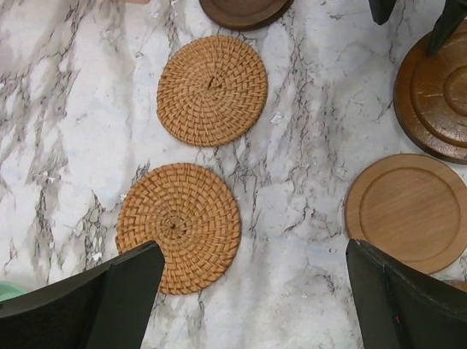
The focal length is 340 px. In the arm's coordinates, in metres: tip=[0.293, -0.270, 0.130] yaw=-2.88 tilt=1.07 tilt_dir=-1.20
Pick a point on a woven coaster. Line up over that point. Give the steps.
Woven coaster: pixel (180, 206)
Going straight down, the gripper lands at: (288, 256)
Gap right in the image ≈ -0.087 m
Gap up in the image ≈ 0.041 m
Image right, in the arm's axes = (cos(yaw), sin(yaw)) = (cos(-2.88), sin(-2.88)) = (-0.966, -0.259)
Image up, in the arm's axes = (-sin(yaw), cos(yaw)) = (0.259, -0.966)
Move = gap right · image right + gap up · image up = -0.087 · (-0.966, -0.259) + 0.041 · (0.259, -0.966) = (0.095, -0.017) m
Target = tip + move = (0.293, -0.270) + (0.095, -0.017) = (0.388, -0.287) m
Distance to move = √(0.095² + (-0.017)²) = 0.097 m
Lined up before the move (within 0.02 m)? 0.097 ≥ 0.02, so no
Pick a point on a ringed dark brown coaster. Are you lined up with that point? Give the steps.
Ringed dark brown coaster: pixel (235, 14)
Going straight down, the gripper lands at: (288, 256)
Gap right in the image ≈ -0.039 m
Gap up in the image ≈ 0.205 m
Image right, in the arm's axes = (cos(yaw), sin(yaw)) = (cos(-2.88), sin(-2.88)) = (-0.966, -0.259)
Image up, in the arm's axes = (-sin(yaw), cos(yaw)) = (0.259, -0.966)
Move = gap right · image right + gap up · image up = -0.039 · (-0.966, -0.259) + 0.205 · (0.259, -0.966) = (0.091, -0.188) m
Target = tip + move = (0.293, -0.270) + (0.091, -0.188) = (0.384, -0.458) m
Distance to move = √(0.091² + (-0.188)²) = 0.209 m
Lined up (within 0.02 m)? 0.209 ≥ 0.02, so no
